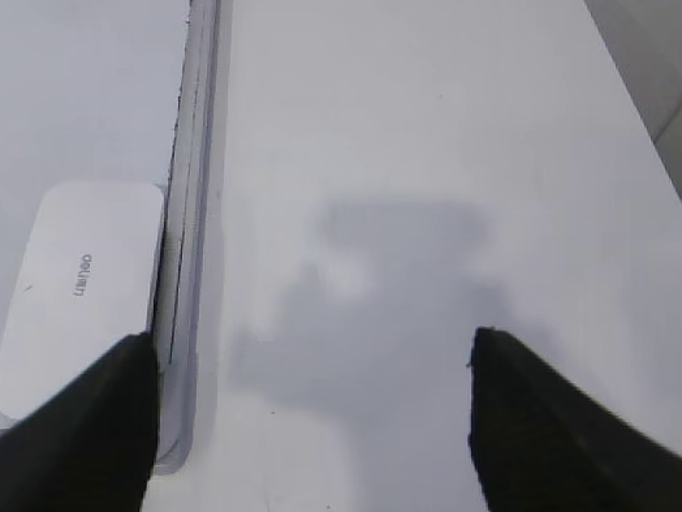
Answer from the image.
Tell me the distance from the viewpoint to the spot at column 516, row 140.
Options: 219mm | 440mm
440mm
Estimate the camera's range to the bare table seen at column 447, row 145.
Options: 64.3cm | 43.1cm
43.1cm
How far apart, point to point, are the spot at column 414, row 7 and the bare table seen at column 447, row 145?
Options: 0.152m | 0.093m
0.152m
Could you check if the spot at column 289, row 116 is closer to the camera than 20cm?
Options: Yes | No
No
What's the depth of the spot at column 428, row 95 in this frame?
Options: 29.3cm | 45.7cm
45.7cm
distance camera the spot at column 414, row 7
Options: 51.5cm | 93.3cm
51.5cm
